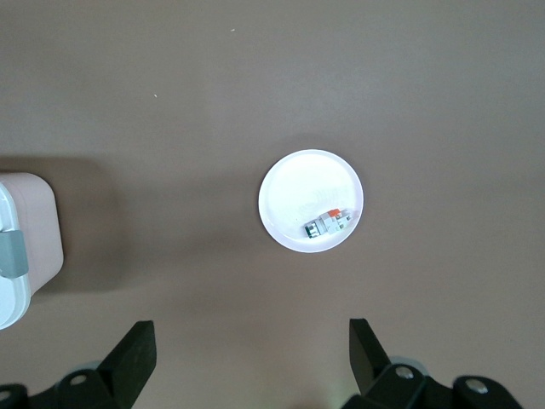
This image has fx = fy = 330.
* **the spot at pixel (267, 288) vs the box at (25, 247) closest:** box at (25, 247)
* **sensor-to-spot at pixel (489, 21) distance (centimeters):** 53.9
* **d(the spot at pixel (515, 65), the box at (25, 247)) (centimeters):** 82.6
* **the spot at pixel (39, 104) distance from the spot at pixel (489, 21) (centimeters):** 76.1
